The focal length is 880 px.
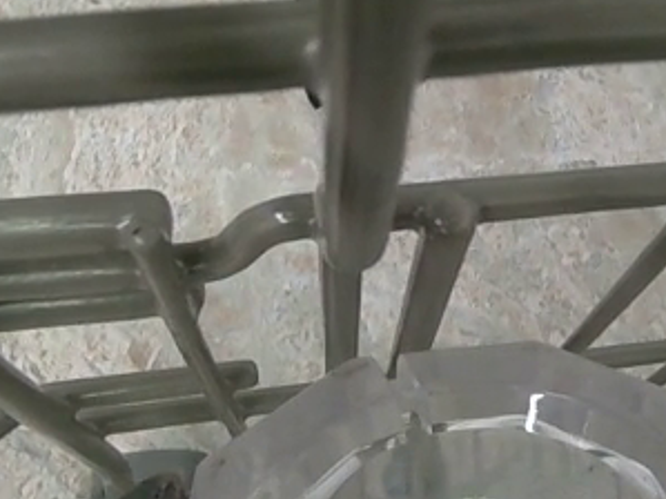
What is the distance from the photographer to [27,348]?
243mm

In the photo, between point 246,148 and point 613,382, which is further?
point 246,148

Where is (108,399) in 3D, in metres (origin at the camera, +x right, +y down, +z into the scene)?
(-0.035, 0.024, 0.146)

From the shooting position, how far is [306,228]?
87 millimetres

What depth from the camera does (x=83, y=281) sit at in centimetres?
9.5

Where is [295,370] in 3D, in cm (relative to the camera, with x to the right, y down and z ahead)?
(-1.0, 3.3, 24.3)

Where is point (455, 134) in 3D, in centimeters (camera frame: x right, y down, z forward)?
(3.9, -3.6, 27.2)

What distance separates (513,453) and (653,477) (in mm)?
16

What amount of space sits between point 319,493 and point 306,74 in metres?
0.060

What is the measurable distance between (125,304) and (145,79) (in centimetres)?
5.8

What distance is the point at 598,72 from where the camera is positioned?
283 millimetres

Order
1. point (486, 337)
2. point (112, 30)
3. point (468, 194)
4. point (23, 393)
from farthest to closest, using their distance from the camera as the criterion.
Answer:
point (486, 337), point (23, 393), point (468, 194), point (112, 30)

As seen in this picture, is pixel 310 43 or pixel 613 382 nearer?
pixel 310 43

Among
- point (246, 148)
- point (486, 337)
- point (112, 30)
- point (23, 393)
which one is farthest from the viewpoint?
point (246, 148)

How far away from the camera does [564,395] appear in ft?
0.327

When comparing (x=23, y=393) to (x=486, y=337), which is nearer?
(x=23, y=393)

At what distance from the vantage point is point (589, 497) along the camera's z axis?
0.306 ft

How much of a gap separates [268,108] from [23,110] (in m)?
0.230

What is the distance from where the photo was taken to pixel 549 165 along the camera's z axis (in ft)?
0.881

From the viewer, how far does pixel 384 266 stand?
10.03 inches

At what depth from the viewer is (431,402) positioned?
10.1cm

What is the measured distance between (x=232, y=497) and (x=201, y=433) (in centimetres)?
14.0
